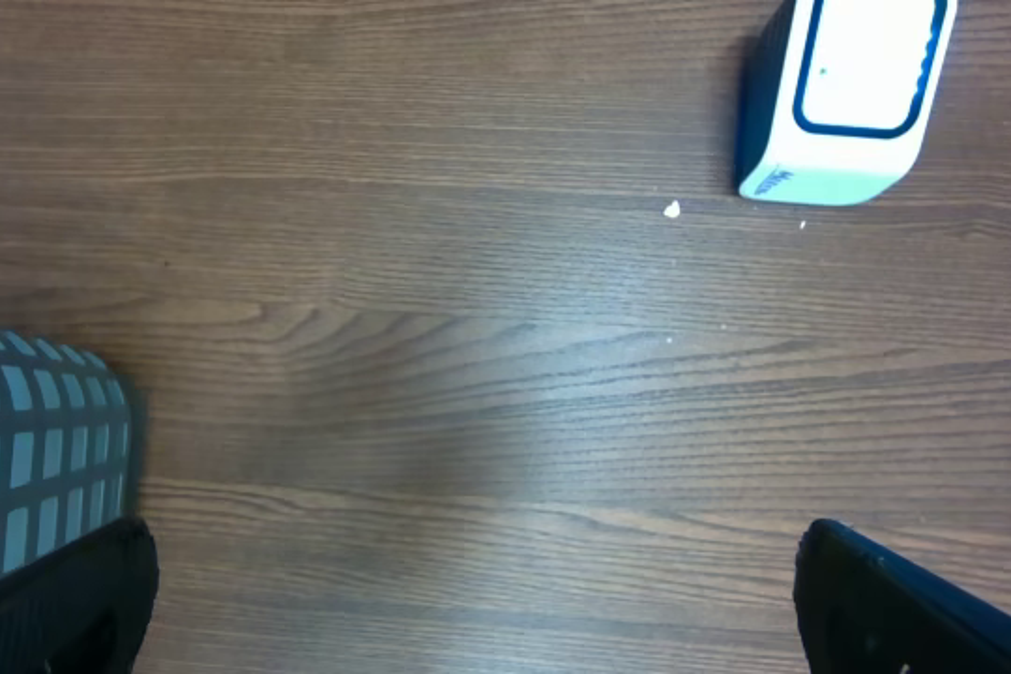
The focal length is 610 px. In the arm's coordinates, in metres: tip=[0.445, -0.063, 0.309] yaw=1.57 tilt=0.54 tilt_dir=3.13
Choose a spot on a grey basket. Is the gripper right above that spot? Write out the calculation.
Grey basket: at (4, 418)
Spot straight below the gripper: (460, 431)
Offset right in the picture ≈ -0.195 m
Offset up in the picture ≈ 0.013 m
Picture right, in the arm's axes = (cos(yaw), sin(yaw)) = (cos(1.57), sin(1.57)) = (0.001, 1.000)
Picture up, in the arm's axes = (-sin(yaw), cos(yaw)) = (-1.000, 0.001)
Move = offset right · picture right + offset up · picture up = -0.195 · (0.001, 1.000) + 0.013 · (-1.000, 0.001) = (-0.013, -0.195) m
Goal = tip + move = (0.445, -0.063) + (-0.013, -0.195) = (0.432, -0.258) m
Distance to move = √((-0.013)² + (-0.195)²) = 0.195 m
Lined up (within 0.02 m)? 0.195 ≥ 0.02, so no
